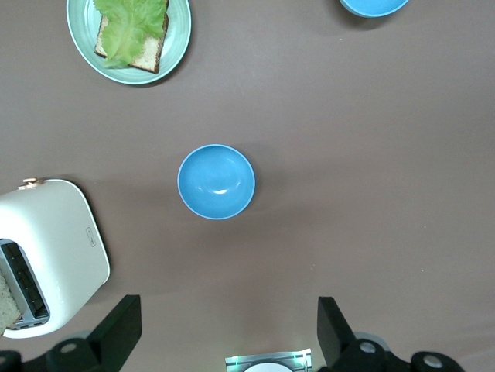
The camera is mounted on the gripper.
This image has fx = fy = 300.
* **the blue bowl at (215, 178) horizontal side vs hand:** Left.
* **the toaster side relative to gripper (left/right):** Left.
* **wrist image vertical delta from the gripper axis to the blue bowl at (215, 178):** Up by 1.9 inches.
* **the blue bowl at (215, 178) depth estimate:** 22.1 inches.
